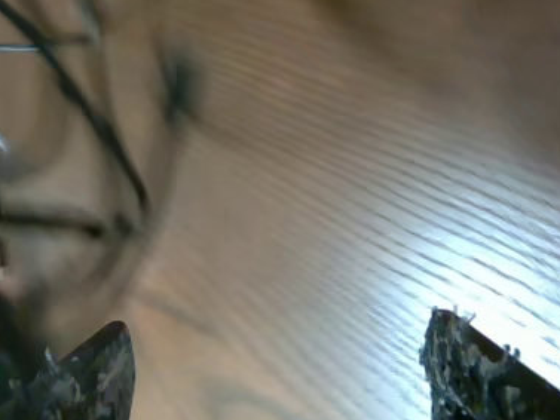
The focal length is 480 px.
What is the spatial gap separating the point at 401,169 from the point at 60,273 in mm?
316

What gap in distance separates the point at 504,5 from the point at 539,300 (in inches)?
3.12

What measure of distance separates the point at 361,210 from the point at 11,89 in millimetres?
354

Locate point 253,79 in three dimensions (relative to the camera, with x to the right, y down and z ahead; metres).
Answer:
(-0.011, -0.053, 0.194)

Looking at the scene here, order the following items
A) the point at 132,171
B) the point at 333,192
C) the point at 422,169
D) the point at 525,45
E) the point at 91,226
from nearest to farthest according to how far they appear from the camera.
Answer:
the point at 525,45 → the point at 422,169 → the point at 333,192 → the point at 132,171 → the point at 91,226

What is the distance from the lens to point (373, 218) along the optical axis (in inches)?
6.50

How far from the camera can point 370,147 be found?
0.161 m

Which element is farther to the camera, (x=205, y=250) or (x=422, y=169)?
(x=205, y=250)

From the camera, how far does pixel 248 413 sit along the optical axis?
9.18 inches

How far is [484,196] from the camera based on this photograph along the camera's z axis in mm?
138

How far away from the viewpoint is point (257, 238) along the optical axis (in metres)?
0.208

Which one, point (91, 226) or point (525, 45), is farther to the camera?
point (91, 226)

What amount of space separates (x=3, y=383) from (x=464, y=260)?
1.442 ft

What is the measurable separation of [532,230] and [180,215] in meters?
0.166

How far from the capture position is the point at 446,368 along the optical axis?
0.299ft

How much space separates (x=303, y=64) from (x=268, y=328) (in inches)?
4.44

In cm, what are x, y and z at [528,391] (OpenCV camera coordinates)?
(3.3, 2.4, 6.6)

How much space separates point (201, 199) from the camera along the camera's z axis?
0.760 feet

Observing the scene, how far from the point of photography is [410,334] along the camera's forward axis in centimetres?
16.3

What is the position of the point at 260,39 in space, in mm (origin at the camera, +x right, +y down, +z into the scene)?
(-8, -67, 187)

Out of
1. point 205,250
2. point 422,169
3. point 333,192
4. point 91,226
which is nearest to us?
point 422,169

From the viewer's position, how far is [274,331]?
8.30 inches

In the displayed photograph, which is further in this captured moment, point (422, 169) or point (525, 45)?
point (422, 169)
